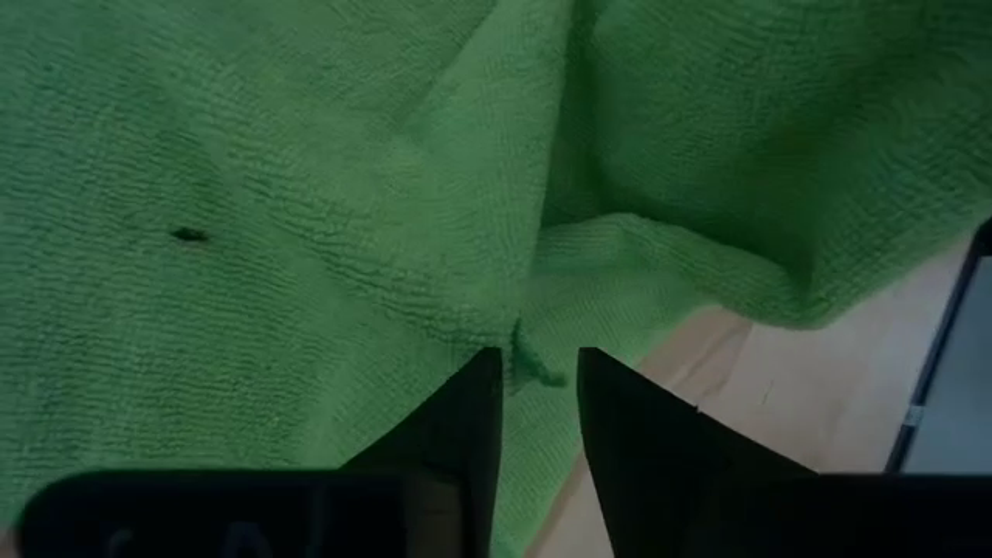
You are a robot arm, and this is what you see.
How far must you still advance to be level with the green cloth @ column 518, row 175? The green cloth @ column 518, row 175: 3.4 centimetres.
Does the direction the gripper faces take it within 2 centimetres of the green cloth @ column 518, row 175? No
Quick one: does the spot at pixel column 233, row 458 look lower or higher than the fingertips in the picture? In the picture, the spot at pixel column 233, row 458 appears lower than the fingertips.
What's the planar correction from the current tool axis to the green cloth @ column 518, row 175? It's 0.6 centimetres left and 3.7 centimetres up.
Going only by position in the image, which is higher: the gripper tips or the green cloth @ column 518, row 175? In the image, the green cloth @ column 518, row 175 appears higher than the gripper tips.
